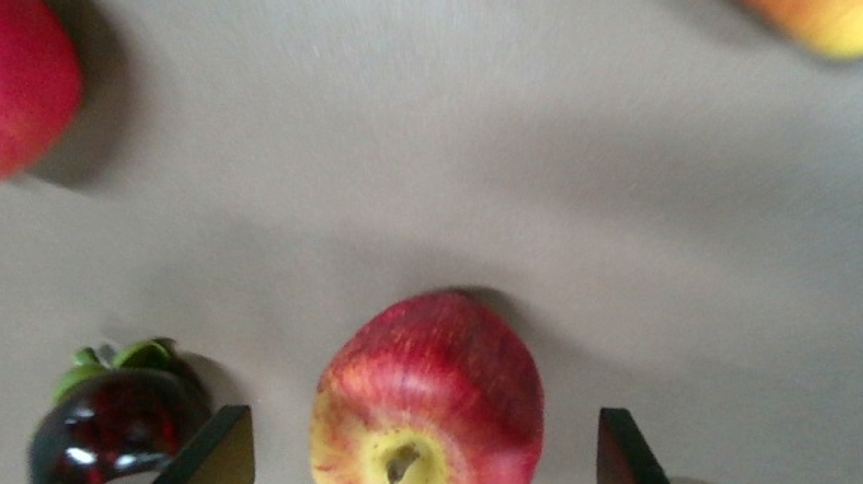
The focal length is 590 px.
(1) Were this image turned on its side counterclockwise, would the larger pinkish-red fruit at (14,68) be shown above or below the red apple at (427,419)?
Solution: below
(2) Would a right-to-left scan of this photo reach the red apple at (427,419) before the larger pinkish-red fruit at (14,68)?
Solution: yes
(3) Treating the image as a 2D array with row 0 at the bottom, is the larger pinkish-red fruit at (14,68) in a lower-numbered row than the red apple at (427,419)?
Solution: no
